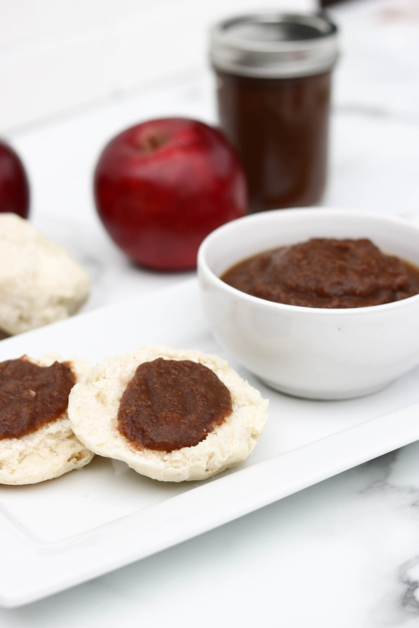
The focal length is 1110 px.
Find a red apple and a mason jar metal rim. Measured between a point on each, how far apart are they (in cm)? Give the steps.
Red apple: pixel (167, 190), depth ≈ 57.3 cm
Mason jar metal rim: pixel (274, 50), depth ≈ 57.9 cm
Offset in the image plane ≈ 9.2 cm
Depth offset = 57.9 - 57.3 = 0.6 cm
Distance = sqrt(offset in the image plane^2 + depth offset^2) = sqrt(9.2^2 + 0.6^2) = 9.2 cm
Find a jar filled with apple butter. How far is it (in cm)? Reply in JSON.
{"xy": [276, 101], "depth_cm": 59.7}
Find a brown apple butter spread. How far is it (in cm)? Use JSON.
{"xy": [172, 404], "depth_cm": 43.1}
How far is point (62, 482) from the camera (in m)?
0.435
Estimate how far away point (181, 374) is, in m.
0.444
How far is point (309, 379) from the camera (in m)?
0.463
